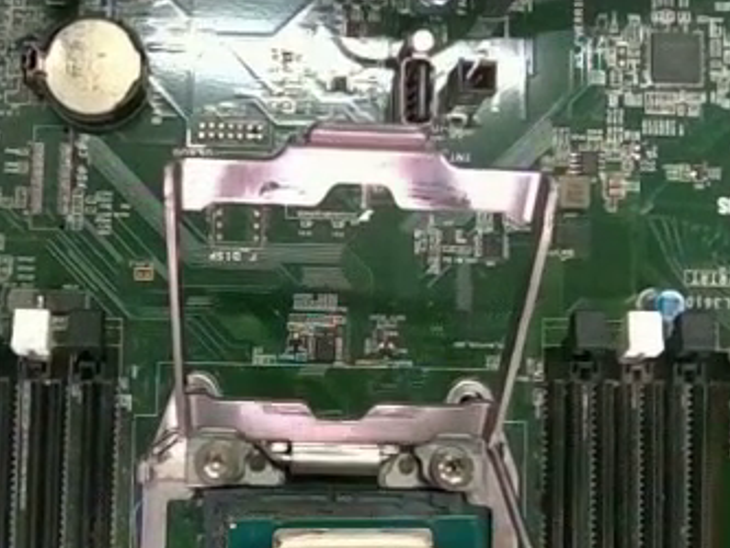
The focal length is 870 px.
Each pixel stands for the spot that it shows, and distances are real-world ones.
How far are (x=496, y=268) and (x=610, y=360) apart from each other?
0.096ft

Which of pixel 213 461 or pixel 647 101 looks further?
pixel 647 101

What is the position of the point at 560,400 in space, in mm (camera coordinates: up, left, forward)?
(-26, -40, 181)

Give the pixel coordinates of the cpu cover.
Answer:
[362,180]

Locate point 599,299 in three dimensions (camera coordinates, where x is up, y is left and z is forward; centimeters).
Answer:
(-0.5, -4.9, 18.5)

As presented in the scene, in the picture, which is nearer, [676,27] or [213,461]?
[213,461]

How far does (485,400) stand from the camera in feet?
0.59

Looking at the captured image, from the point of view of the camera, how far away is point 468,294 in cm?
18.2

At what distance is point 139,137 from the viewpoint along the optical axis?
0.18 metres

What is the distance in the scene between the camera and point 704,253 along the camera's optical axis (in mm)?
188

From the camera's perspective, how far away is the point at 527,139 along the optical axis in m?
0.19

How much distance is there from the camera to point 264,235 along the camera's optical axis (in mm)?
179

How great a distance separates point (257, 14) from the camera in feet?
0.60

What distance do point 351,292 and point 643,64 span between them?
0.08 meters

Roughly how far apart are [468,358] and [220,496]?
57mm

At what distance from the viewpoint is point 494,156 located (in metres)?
0.19

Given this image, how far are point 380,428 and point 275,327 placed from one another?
29 millimetres
